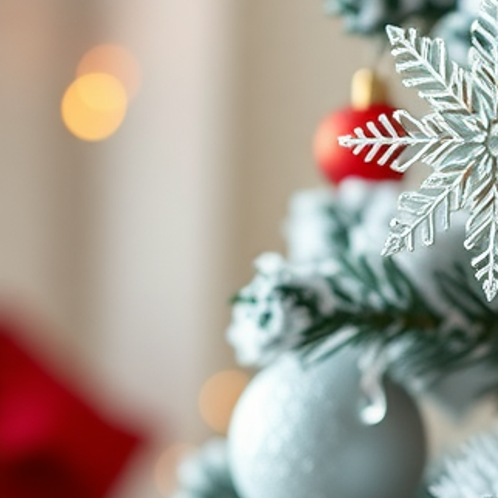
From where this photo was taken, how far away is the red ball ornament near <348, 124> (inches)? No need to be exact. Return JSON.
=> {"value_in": 33}
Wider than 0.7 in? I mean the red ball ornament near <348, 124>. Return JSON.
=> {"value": true}
